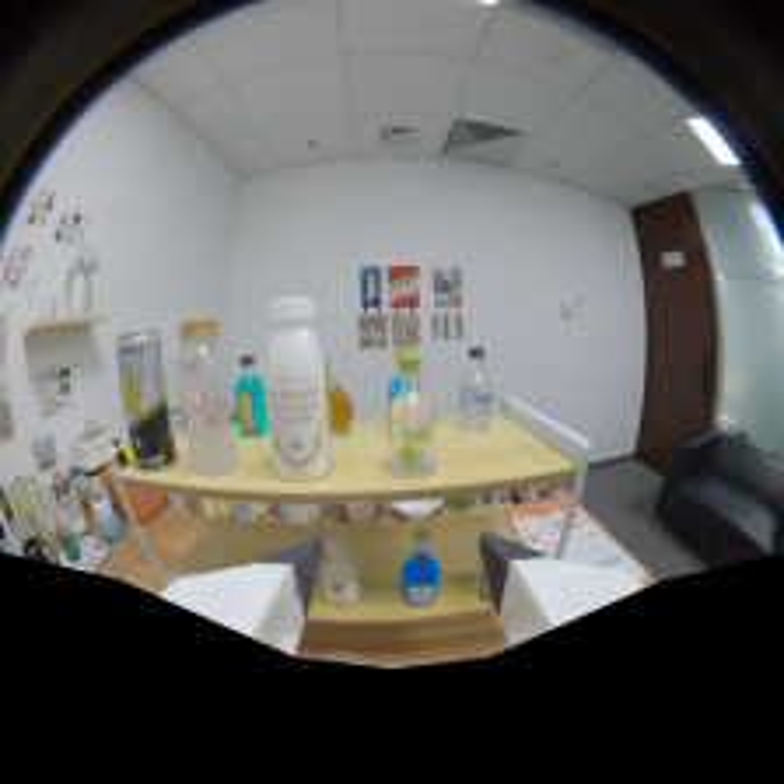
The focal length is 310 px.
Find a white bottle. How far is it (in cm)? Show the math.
Pixel: (299, 411)
Edges: (269, 391), (325, 386)
Size in pixels = sqrt((325 - 269)^2 + (391 - 386)^2) = 56 px
Physical size ≈ 4.5 cm
Depth = focal length * physical size / size in pixels = 310 * 4.5 / 56 = 24.9 cm
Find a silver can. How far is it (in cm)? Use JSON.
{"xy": [141, 390], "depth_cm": 22.2}
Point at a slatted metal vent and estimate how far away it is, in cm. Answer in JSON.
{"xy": [477, 141], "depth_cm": 147.8}
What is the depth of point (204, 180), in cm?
125.6
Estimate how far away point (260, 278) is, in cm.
190.3
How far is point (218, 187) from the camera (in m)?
1.450
